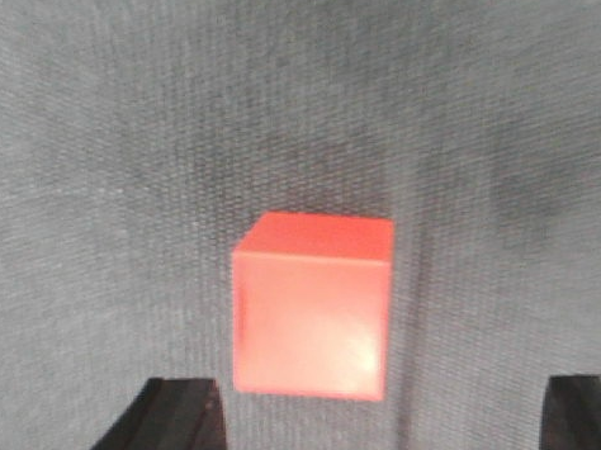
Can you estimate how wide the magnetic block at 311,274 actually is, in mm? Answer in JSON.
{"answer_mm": 32}
